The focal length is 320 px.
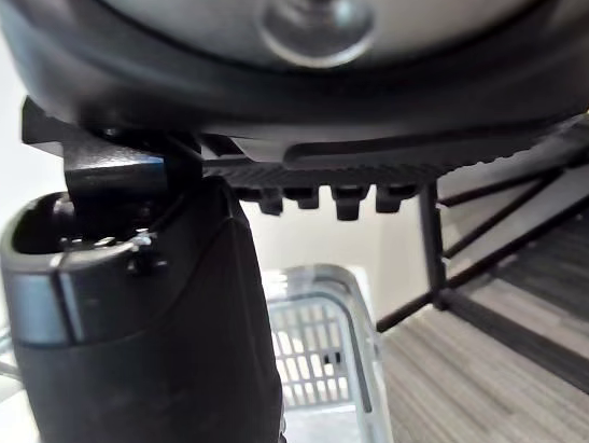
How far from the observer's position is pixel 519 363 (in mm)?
762

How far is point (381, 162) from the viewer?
0.223 ft

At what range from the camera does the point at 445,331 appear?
883 millimetres

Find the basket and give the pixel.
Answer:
[320, 335]

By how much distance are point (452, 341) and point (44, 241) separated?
0.97 m

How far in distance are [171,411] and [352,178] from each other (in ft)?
0.20

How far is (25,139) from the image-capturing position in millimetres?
60

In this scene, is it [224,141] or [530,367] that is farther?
[530,367]

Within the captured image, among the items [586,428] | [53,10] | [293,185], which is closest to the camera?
[53,10]

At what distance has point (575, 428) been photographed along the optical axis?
63.4 cm

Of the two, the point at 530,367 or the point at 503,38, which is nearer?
the point at 503,38

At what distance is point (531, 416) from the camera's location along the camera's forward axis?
26.38 inches

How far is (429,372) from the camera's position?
803mm

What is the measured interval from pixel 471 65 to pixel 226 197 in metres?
0.05

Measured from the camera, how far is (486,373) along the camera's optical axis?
76.5 centimetres

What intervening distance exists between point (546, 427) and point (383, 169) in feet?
2.83

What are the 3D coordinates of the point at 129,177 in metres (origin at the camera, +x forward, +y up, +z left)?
(0.054, 0.007, 0.028)

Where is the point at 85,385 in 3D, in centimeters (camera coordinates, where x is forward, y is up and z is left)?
(4.6, -2.3, 3.0)
